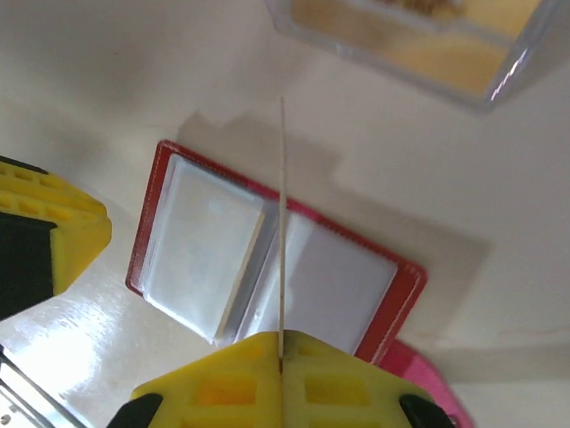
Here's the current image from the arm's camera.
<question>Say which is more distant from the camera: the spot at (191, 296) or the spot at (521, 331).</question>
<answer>spot at (191, 296)</answer>
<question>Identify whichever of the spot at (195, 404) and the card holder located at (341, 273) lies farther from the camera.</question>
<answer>card holder located at (341, 273)</answer>
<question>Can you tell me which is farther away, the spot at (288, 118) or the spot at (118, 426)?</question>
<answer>spot at (288, 118)</answer>
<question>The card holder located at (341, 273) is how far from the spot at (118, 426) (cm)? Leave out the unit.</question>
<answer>14.8</answer>
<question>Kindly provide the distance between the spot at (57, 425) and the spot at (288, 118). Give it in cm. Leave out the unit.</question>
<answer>33.1</answer>
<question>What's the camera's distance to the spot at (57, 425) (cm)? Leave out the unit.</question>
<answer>32.4</answer>
